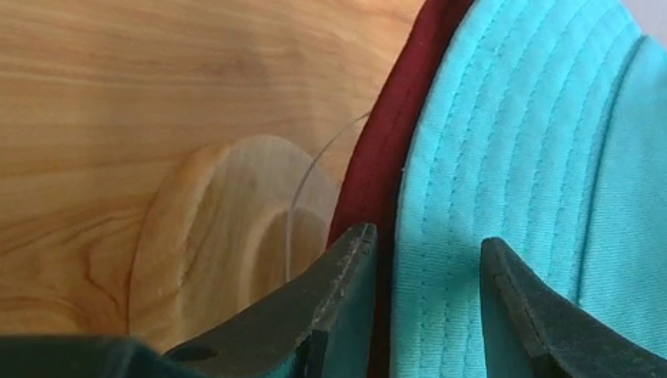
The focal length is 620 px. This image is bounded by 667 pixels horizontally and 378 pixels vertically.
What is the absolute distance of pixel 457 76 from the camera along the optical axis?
0.531 feet

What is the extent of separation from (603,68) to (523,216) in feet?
0.199

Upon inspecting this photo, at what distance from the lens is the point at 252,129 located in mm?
311

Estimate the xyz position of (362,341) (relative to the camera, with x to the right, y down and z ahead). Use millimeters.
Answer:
(6, 30, 122)

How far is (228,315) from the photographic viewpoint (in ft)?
0.771

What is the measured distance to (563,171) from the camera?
165 mm

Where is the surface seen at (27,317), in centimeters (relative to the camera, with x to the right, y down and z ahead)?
(-8.5, 3.6, 19.0)

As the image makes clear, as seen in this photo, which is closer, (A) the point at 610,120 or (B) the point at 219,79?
(A) the point at 610,120

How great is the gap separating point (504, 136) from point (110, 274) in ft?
0.453

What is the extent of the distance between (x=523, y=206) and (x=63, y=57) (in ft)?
0.513

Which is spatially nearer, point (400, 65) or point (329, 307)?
point (329, 307)

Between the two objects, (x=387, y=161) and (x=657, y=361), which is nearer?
(x=657, y=361)

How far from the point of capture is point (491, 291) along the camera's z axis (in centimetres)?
11.1

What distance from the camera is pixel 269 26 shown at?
1.120 feet

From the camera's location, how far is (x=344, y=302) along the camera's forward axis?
0.100 meters

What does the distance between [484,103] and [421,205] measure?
0.035 m

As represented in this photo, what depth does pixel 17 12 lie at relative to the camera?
20.3 centimetres

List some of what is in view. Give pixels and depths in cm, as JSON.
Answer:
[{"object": "wooden stand", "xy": [229, 235], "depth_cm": 24.3}, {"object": "teal brim", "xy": [457, 179], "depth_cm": 15.7}]
